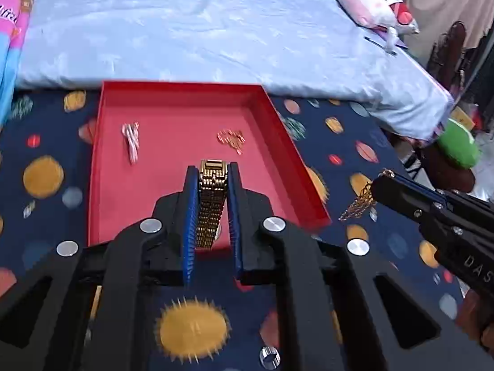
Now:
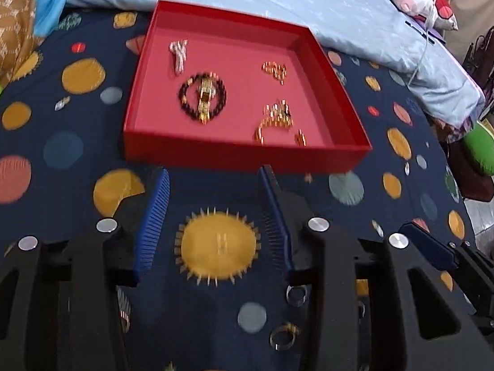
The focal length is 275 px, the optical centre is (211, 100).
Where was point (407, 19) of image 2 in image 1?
[366, 33]
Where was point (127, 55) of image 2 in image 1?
[81, 146]
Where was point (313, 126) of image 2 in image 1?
[273, 196]
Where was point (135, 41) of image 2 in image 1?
[87, 128]
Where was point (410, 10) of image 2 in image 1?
[368, 23]
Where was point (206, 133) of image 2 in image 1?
hidden
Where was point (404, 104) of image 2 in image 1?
[368, 139]
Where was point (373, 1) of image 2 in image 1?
[330, 21]
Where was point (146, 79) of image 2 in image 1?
[103, 174]
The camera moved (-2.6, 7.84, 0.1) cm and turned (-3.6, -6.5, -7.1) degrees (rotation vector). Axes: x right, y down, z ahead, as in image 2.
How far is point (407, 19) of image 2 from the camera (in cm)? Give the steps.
Same point in image 1: (366, 33)
Lens distortion: too large to triangulate
Depth ≈ 79.8 cm
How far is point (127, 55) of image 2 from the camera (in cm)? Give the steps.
Same point in image 1: (81, 146)
Lens distortion: too large to triangulate
Depth ≈ 34.5 cm
